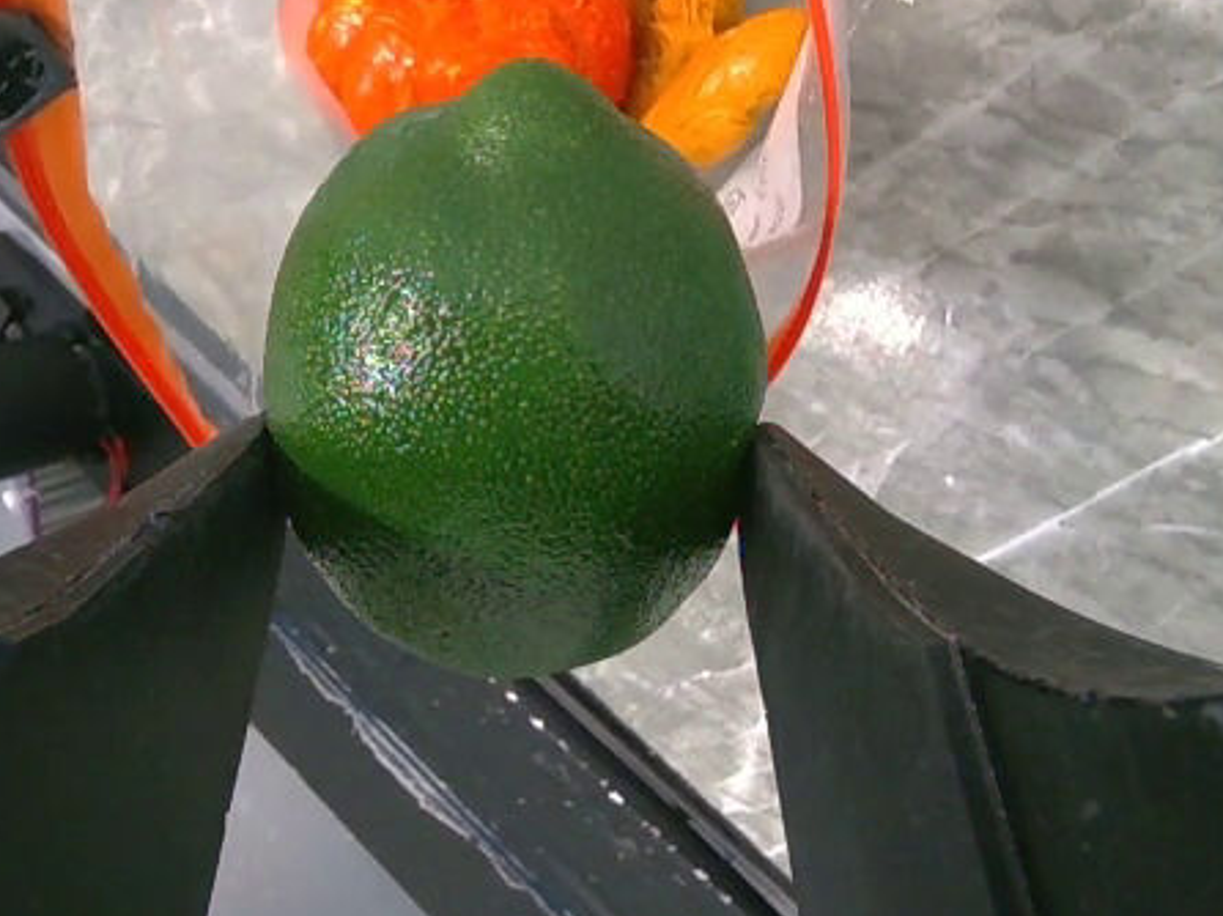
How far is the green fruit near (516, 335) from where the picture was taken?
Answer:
About 11 centimetres
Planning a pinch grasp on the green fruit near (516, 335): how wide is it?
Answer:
About 6 centimetres
